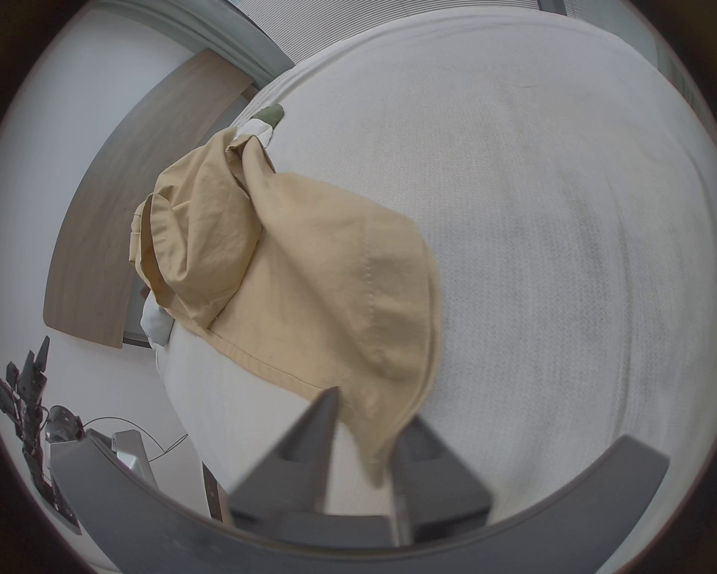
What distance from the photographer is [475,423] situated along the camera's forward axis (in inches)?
2.50

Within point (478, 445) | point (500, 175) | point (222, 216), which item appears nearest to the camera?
point (478, 445)

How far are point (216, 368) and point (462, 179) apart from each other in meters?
0.265

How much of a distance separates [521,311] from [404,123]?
16.1 centimetres

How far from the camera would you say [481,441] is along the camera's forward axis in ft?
0.195

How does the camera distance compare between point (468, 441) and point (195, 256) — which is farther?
point (195, 256)

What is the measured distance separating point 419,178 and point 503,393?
0.404ft

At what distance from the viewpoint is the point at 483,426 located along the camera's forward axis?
61 millimetres

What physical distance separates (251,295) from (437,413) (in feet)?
0.499

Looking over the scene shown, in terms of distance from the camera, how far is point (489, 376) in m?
0.067

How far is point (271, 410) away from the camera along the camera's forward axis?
0.383 ft

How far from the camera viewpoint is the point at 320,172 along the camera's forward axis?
16.1cm

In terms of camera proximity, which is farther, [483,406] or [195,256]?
[195,256]

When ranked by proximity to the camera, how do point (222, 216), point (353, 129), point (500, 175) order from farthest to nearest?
point (353, 129), point (222, 216), point (500, 175)

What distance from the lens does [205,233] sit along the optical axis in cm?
12.5

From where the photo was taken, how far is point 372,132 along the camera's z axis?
143 millimetres

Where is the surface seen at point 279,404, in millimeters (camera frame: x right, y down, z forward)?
(-53, 79, 114)

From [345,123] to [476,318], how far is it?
218 millimetres

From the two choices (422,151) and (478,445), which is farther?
(422,151)

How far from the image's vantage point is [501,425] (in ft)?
0.189

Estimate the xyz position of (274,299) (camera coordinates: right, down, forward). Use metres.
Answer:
(-0.060, 0.009, 0.133)

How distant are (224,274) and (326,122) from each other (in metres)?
0.208

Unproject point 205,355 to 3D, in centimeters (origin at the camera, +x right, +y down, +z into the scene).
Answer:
(-17.8, 8.0, 18.3)
